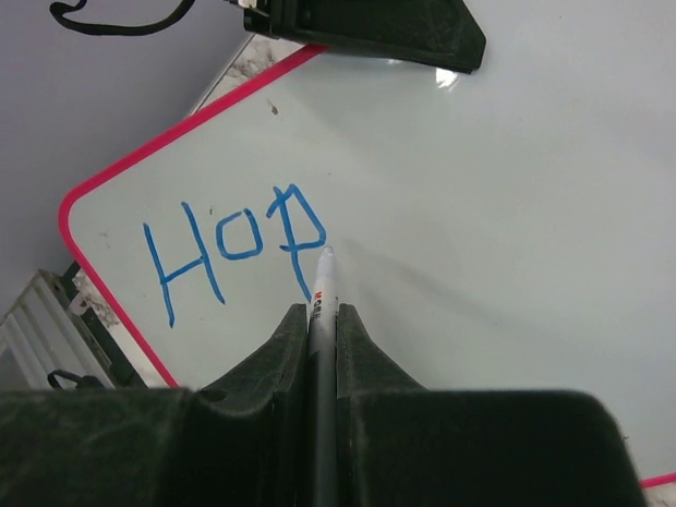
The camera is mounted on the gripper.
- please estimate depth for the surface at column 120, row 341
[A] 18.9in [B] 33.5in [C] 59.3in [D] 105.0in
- A
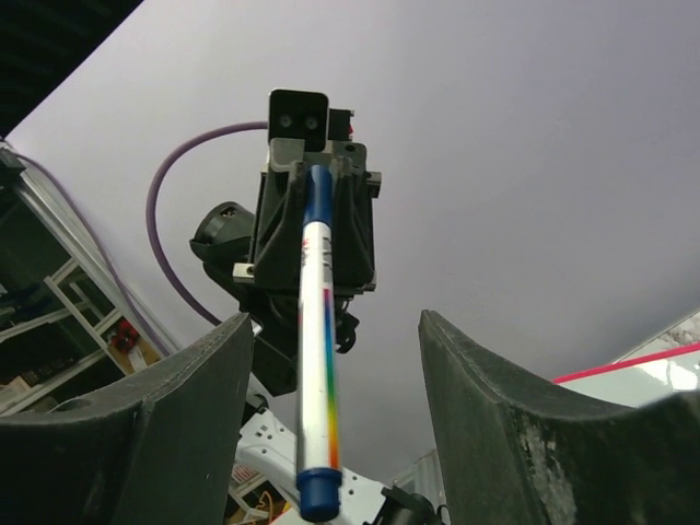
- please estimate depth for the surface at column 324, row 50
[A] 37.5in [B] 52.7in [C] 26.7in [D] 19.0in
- C
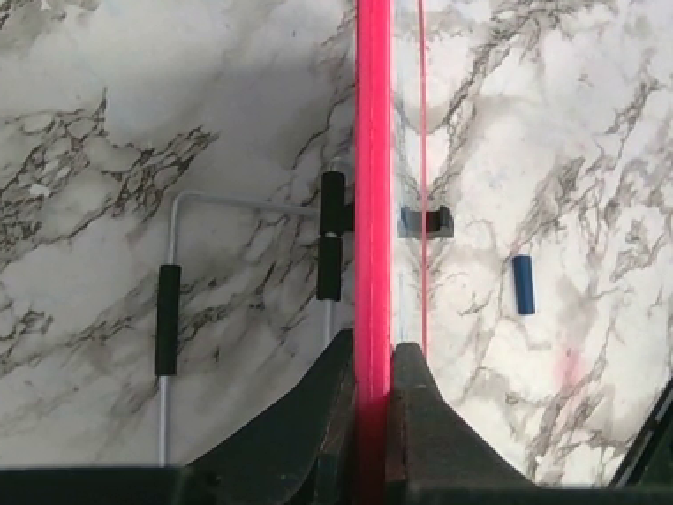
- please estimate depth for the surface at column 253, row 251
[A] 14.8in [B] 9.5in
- A
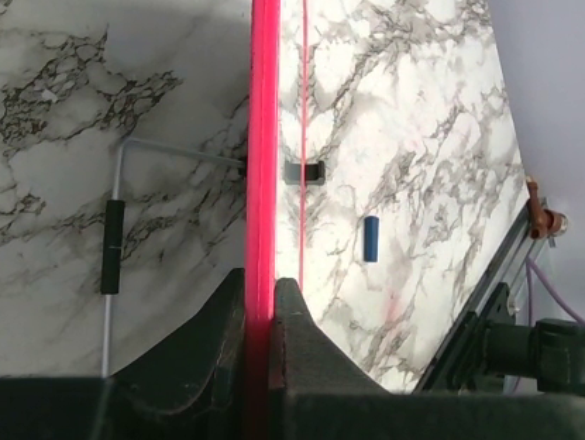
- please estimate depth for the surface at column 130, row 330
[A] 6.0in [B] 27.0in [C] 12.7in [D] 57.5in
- C
